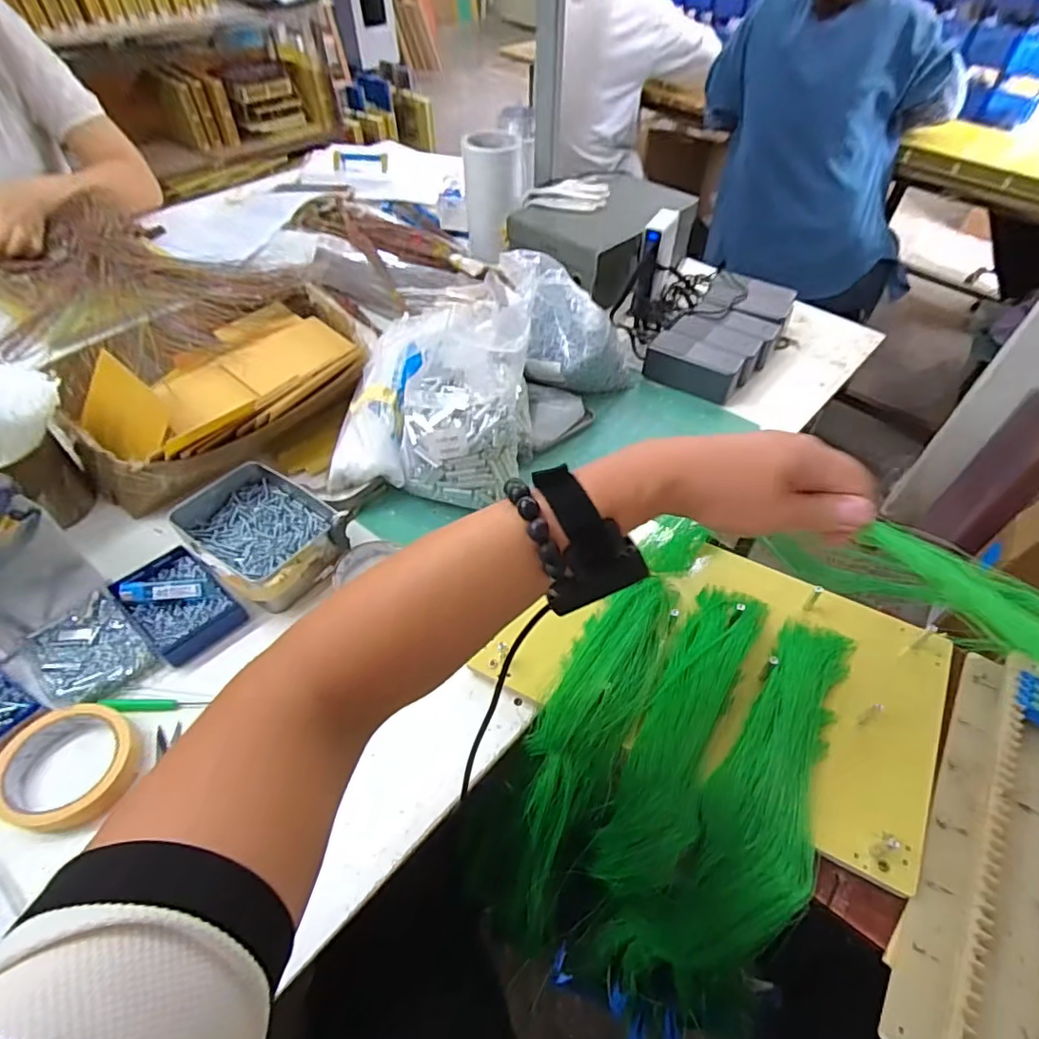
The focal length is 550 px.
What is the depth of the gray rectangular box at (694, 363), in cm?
77.1
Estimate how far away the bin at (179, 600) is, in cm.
54.4
